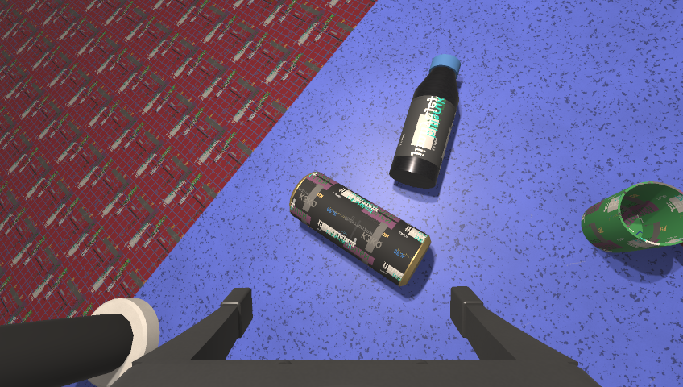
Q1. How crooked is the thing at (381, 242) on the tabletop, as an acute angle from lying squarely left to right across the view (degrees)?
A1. Approx. 34°.

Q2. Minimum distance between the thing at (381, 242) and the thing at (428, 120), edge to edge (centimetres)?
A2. Approx. 3.4 cm.

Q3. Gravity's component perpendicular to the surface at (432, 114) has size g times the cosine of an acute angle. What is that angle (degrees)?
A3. Approx. 11°.

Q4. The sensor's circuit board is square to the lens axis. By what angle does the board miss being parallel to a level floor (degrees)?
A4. Approx. 21°.

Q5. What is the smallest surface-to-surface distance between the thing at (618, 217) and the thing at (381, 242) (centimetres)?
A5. Approx. 13.2 cm.

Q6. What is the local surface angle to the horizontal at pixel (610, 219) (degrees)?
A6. Approx. 90°.

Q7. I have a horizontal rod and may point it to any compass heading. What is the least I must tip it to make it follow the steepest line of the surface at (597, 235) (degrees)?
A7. Approx. 89°.

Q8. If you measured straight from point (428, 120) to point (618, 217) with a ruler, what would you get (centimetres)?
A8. Approx. 16.2 cm.

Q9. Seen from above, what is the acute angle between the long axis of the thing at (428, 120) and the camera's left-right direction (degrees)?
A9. Approx. 71°.

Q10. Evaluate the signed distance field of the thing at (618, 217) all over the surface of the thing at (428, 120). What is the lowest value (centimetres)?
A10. Approx. 12.9 cm.

